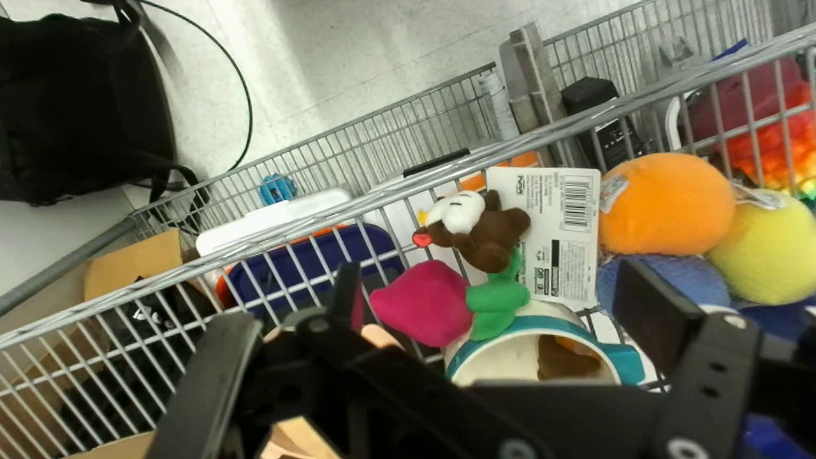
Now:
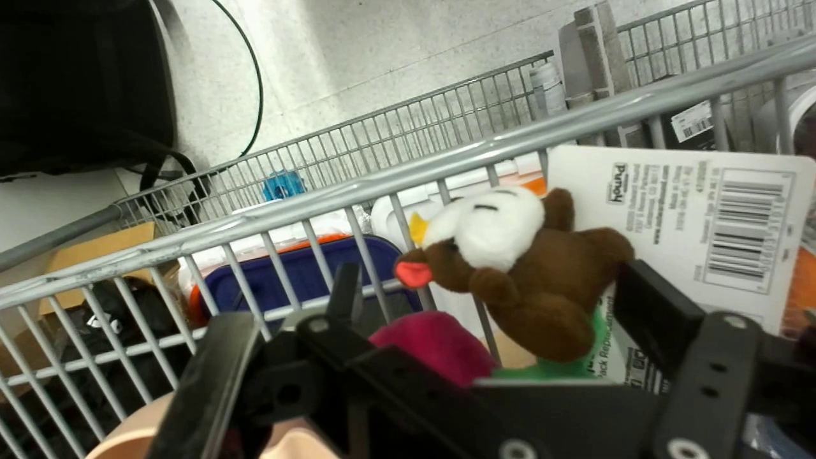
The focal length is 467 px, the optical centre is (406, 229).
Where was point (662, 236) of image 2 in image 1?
[543, 209]
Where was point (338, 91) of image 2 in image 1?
[318, 102]
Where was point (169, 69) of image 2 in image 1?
[165, 92]
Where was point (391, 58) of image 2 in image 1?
[362, 72]
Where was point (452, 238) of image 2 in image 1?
[441, 220]
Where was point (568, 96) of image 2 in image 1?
[510, 98]
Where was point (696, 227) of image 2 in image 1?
[557, 203]
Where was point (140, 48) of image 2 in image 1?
[142, 78]
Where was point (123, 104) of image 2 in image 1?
[135, 129]
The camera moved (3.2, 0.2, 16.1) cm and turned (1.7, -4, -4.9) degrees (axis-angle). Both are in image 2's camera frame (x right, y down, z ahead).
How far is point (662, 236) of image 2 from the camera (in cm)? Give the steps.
Same point in image 1: (543, 209)
Lens distortion: small
Corrected for the turn = (543, 209) rotated by (-1.7, 4, 4.9) degrees = (580, 236)
Parallax in x = 580 - 662 = -82 px
Pixels from centre = 580 - 406 = 174 px
Depth = (focal length · move right - pixels from centre · move ahead) / parallax = (467 · 3.2 - 174 · 16.1) / (-82) = (1494.4 - 2801.4) / (-82) = -1307 / (-82) = 15.9 cm
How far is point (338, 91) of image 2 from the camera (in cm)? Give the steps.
Same point in image 1: (318, 102)
Lens distortion: small
Corrected for the turn = (318, 102) rotated by (-1.7, 4, 4.9) degrees = (362, 112)
Parallax in x = 362 - 338 = 24 px
Pixels from centre = 362 - 406 = -44 px
Depth = (focal length · move right - pixels from centre · move ahead) / parallax = (467 · 3.2 - (-44) · 16.1) / 24 = (1494.4 - (-708.4)) / 24 = 2202.8 / 24 = 91.8 cm
